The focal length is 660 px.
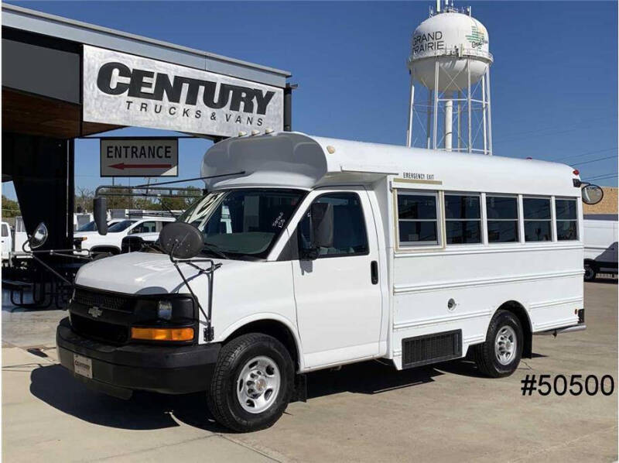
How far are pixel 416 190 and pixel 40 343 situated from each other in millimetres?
5930

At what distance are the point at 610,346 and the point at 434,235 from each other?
4.83m

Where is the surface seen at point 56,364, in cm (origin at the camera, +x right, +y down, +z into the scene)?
(-313, 164, 820)

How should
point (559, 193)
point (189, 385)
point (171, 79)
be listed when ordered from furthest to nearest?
1. point (171, 79)
2. point (559, 193)
3. point (189, 385)

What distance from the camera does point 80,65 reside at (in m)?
10.1

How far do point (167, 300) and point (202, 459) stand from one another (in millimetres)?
1257

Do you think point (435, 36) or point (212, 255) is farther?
point (435, 36)

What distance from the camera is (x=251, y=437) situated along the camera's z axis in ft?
18.3

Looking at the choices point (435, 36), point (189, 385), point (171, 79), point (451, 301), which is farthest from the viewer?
point (435, 36)

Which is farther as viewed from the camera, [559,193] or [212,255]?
[559,193]

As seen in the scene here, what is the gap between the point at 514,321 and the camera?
8250 millimetres

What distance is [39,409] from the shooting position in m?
6.32

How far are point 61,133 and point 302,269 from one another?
377 inches

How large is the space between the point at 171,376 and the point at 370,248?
2.39 metres

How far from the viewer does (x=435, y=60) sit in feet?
99.3

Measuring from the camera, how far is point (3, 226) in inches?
964

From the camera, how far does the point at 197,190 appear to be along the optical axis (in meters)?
7.68

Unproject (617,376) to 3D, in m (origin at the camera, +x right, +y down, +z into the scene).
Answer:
(3.82, 1.80, 8.23)

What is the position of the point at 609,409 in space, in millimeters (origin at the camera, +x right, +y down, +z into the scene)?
(3046, 1812, 6750)

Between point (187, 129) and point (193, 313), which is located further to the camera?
point (187, 129)

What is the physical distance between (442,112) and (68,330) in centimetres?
2825

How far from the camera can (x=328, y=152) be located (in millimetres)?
6230

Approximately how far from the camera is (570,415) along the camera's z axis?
6.53 m
